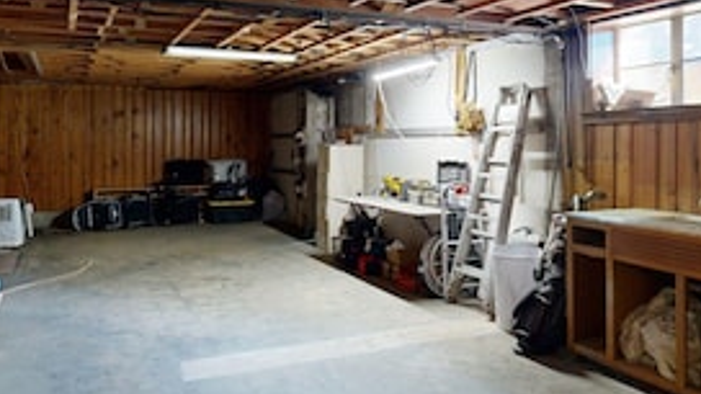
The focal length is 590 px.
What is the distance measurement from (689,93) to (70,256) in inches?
262

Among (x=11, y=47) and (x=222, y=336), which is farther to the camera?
(x=11, y=47)

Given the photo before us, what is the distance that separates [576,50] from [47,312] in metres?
4.68

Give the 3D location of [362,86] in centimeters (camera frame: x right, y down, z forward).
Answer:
(13, -156, 803)

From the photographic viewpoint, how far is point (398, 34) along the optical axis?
17.2 ft

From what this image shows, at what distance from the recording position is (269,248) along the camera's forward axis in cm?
766

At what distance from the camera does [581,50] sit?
4516 millimetres

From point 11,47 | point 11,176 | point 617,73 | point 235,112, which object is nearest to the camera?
point 617,73

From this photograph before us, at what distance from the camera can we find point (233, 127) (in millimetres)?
10980

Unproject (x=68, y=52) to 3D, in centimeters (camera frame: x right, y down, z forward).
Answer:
(-289, -149, 578)

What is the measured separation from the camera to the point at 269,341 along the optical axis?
4167 mm

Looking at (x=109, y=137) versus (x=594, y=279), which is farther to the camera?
(x=109, y=137)

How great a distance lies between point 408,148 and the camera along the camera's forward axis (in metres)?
6.91

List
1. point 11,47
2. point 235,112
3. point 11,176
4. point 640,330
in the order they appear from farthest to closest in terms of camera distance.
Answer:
point 235,112, point 11,176, point 11,47, point 640,330

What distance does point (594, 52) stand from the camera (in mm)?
4558

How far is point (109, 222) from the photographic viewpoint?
938 centimetres

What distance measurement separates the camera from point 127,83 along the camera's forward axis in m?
9.62

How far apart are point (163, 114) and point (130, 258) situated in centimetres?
404

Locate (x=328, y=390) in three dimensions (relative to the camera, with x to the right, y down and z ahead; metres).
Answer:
(-0.14, 1.04, 3.39)

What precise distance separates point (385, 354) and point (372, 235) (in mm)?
2562

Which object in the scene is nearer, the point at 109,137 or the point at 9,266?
the point at 9,266

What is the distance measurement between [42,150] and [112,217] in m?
1.63

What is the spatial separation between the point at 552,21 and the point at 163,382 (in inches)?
148
